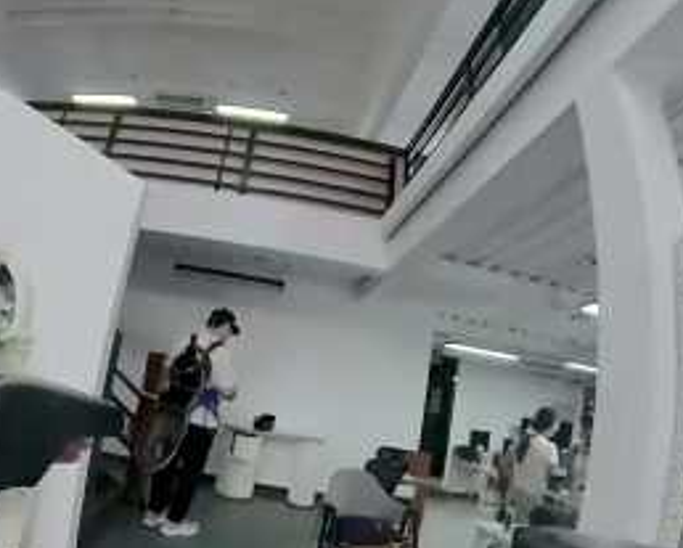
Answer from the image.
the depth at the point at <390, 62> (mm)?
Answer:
4829 mm, roughly.
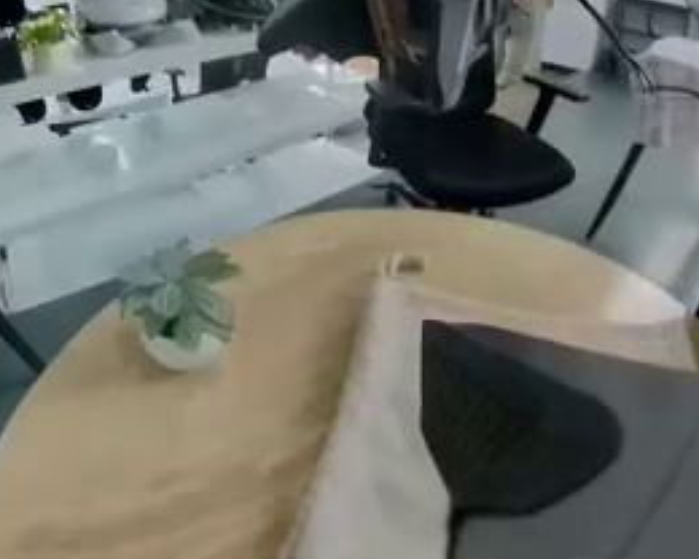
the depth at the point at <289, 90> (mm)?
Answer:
1837 mm, roughly.
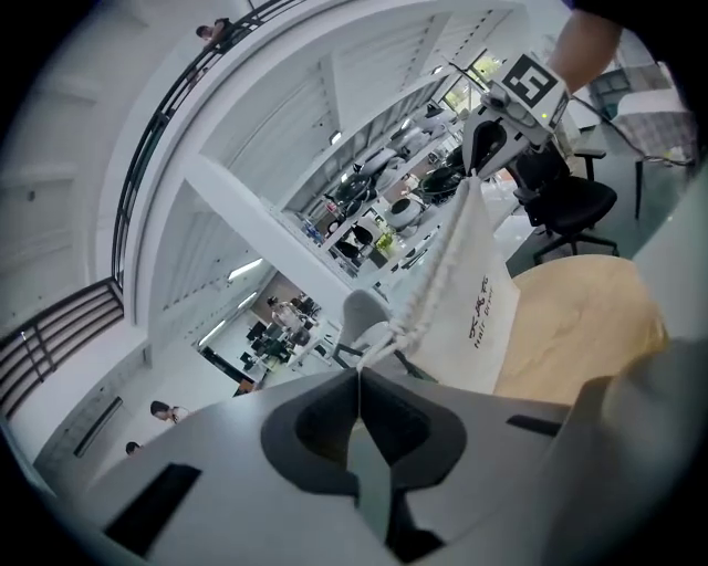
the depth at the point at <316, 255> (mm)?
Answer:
1154 mm, roughly.
